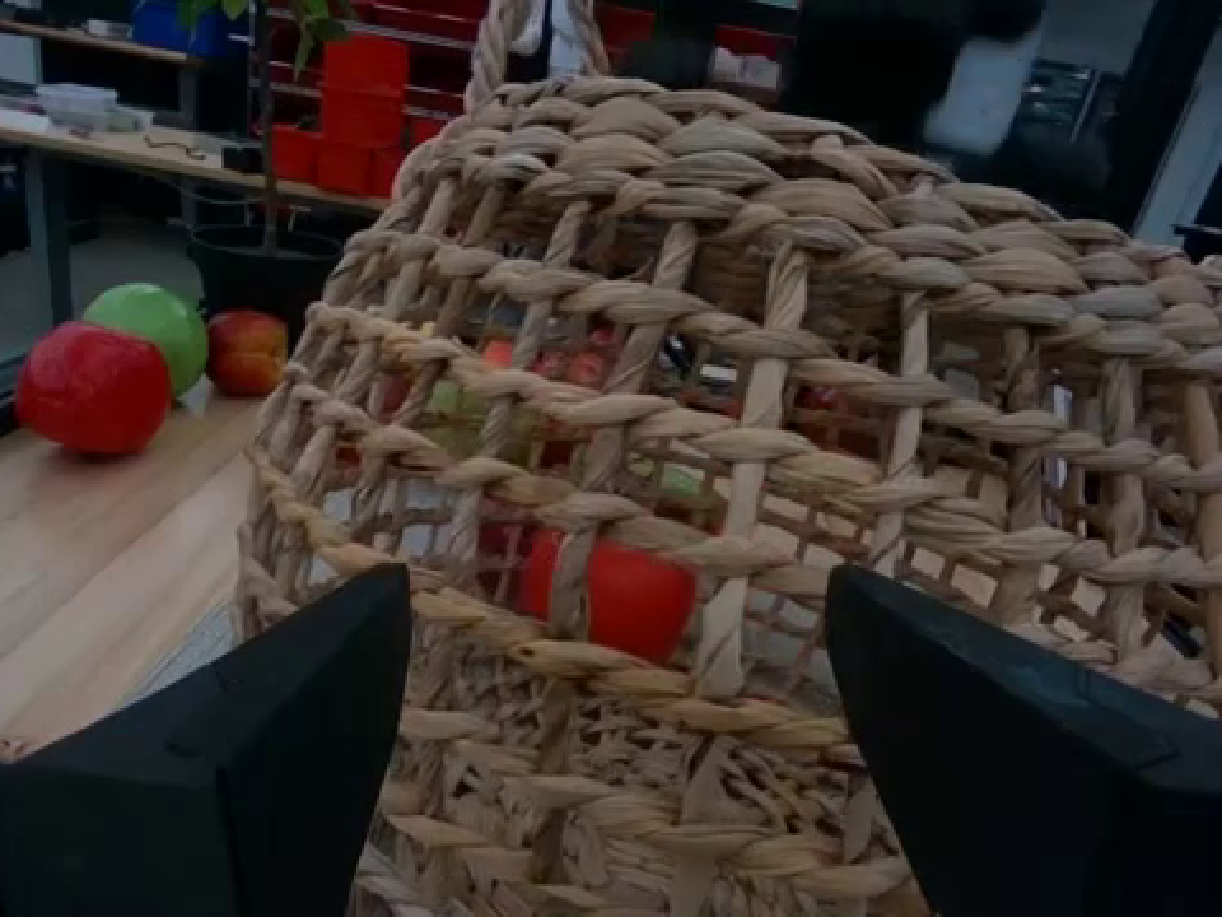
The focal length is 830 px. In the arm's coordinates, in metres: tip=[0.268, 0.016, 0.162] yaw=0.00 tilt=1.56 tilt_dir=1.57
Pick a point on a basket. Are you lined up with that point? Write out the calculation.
Basket: pixel (759, 357)
Going straight down, the gripper lands: below the image
Gap right in the image: about 0.021 m
Gap up in the image: about 0.046 m
Image right, in the arm's axes = (cos(yaw), sin(yaw)) = (cos(0.00), sin(0.00)) = (1.000, 0.000)
Image up, in the arm's axes = (-sin(yaw), cos(yaw)) = (0.000, 1.000)
Move = gap right * image right + gap up * image up = 0.021 * (1.000, 0.000) + 0.046 * (0.000, 1.000) = (0.021, 0.046) m
Goal = tip + move = (0.268, 0.016) + (0.021, 0.046) = (0.289, 0.062) m
Distance to move = sqrt(0.021^2 + 0.046^2) = 0.051 m
Lined up (within 0.02 m)? 0.051 >= 0.02, so no
